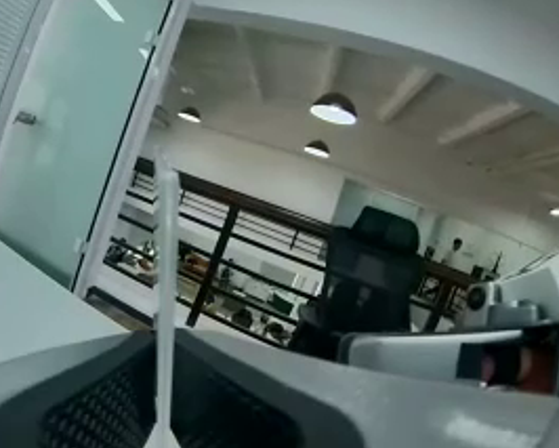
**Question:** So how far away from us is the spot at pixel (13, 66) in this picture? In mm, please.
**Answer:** 729 millimeters

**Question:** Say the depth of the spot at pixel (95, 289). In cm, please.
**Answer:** 203.5 centimeters

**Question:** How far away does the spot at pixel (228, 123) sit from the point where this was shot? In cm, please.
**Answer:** 540.9 centimeters

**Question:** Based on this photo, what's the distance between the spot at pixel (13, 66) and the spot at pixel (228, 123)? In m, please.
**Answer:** 4.843 meters

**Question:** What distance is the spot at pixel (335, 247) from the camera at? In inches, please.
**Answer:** 65.8 inches

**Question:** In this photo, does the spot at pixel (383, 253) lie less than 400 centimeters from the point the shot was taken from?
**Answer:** yes

